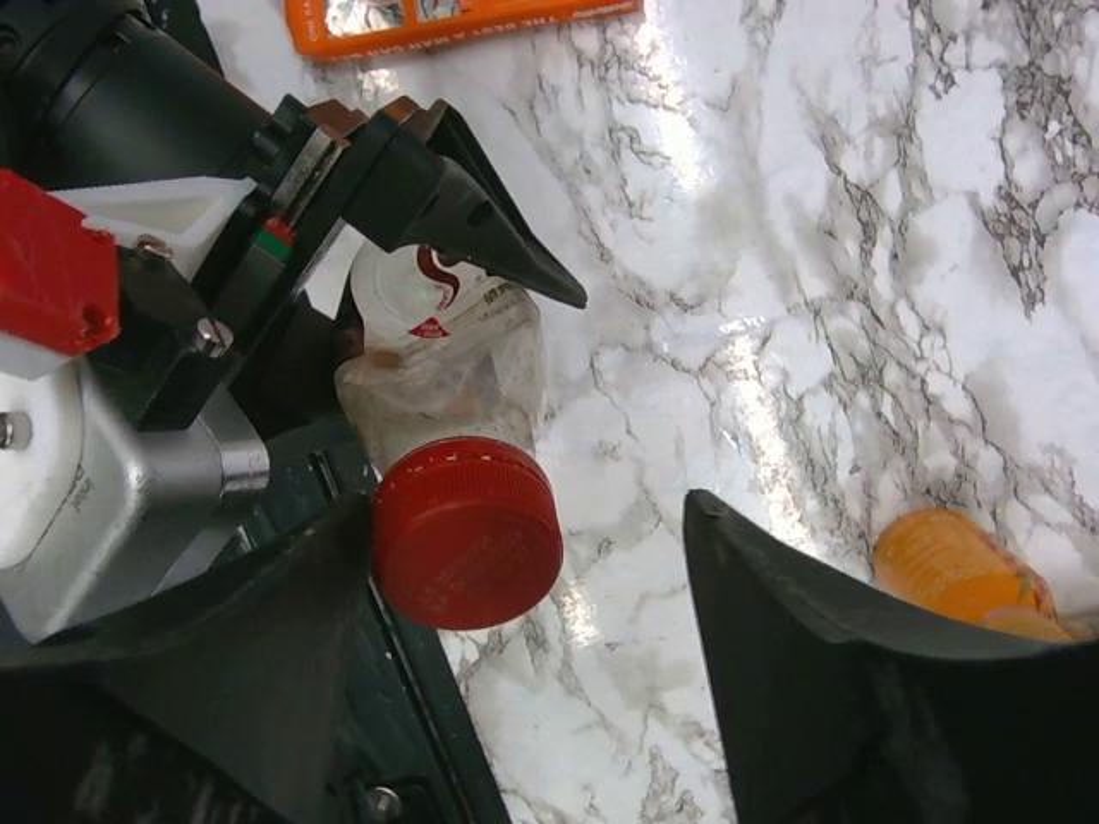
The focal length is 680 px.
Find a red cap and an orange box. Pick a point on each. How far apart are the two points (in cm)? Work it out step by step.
Red cap: at (467, 531), depth ≈ 13.1 cm
Orange box: at (330, 30), depth ≈ 33.4 cm
Difference across the image ≈ 23.5 cm
Depth difference = 33.4 - 13.1 = 20.3 cm
Distance = √(difference across the image² + depth difference²) = √(23.5² + 20.3²) = 31.1 cm
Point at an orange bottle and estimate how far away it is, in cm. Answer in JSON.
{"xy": [936, 558], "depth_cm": 33.4}
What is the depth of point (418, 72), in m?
0.353
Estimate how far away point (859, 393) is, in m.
0.371
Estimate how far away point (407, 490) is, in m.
0.133
